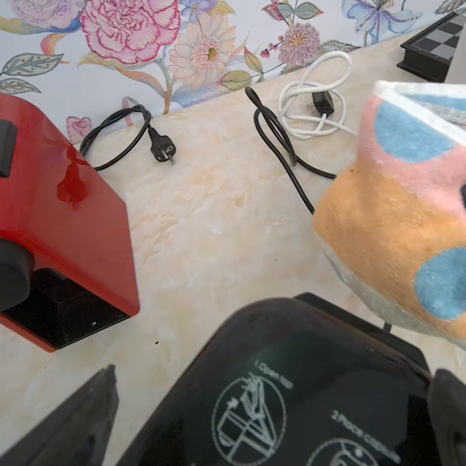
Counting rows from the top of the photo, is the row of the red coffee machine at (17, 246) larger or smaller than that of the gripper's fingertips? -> smaller
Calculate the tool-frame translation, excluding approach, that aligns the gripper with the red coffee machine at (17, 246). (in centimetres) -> left: 19.6cm, down: 4.6cm
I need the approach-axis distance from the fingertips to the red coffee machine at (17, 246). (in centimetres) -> approximately 14.4cm
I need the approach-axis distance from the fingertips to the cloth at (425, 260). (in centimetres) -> approximately 7.1cm
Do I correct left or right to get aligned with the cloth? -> right
